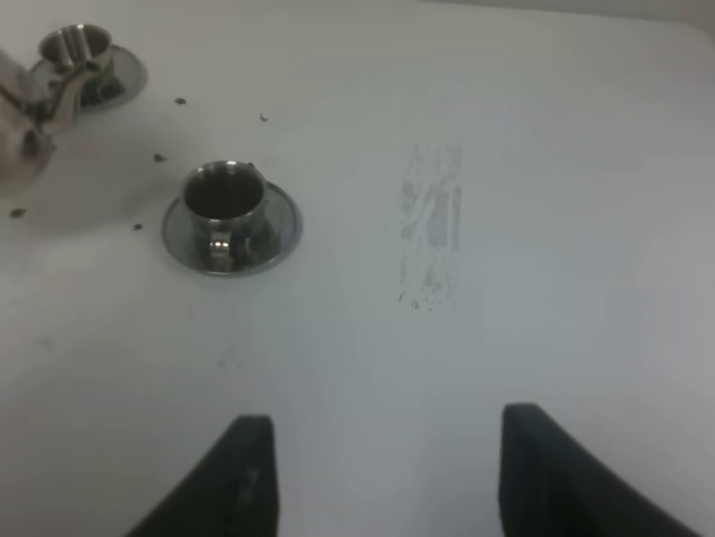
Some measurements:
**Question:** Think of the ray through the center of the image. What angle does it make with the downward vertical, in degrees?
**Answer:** 40°

